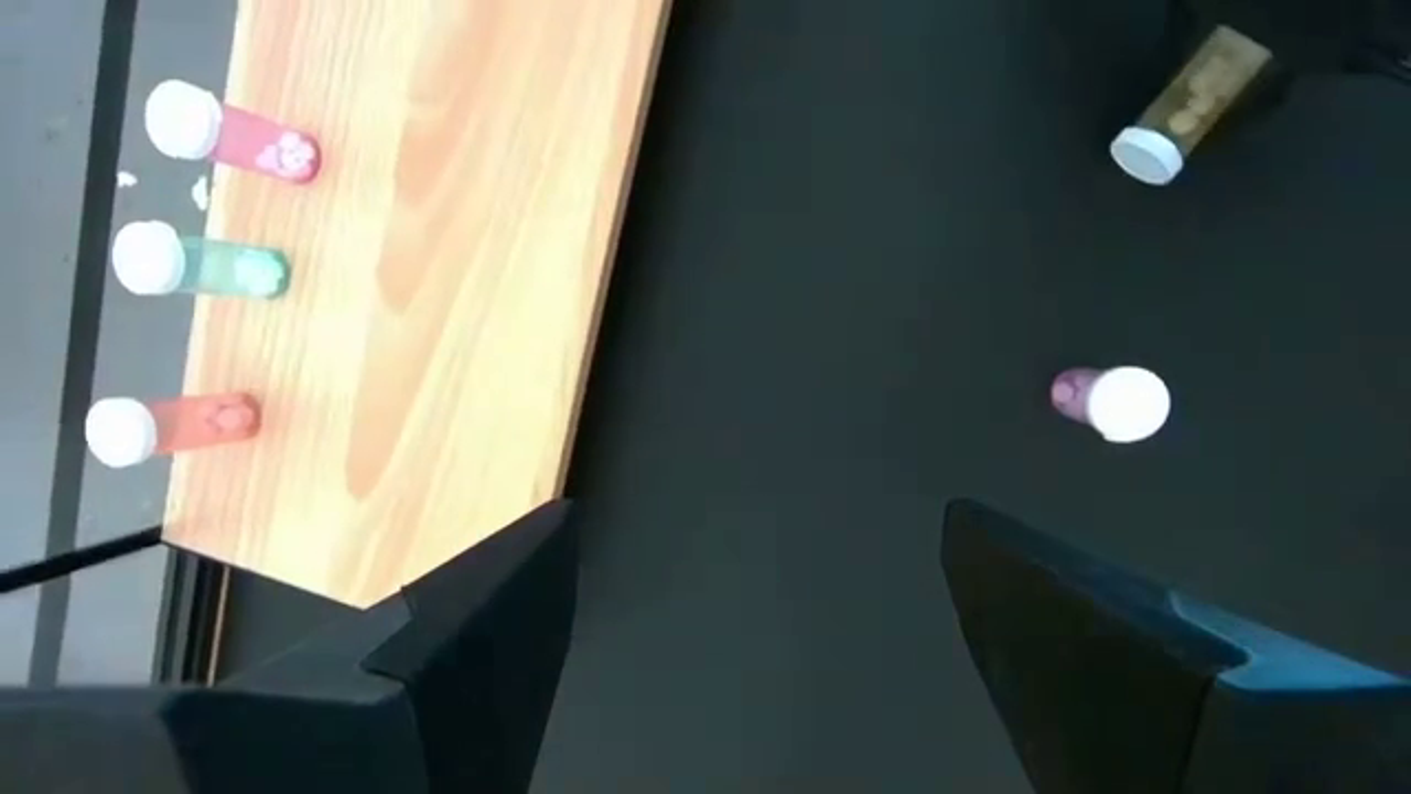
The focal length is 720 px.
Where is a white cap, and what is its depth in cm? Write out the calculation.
Position in the image: (120, 428)
Edges: (122, 398), (122, 466)
Size in pixels = 466 - 398 = 68 px
Actual size ~ 2.9 cm
Distance = focal length * actual size / size in pixels = 720 * 2.9 / 68 = 30.7 cm
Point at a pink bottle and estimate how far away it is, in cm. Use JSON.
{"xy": [199, 129], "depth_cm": 26.7}
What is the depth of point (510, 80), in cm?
30.3
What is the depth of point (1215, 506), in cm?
30.4
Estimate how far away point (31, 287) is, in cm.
42.5
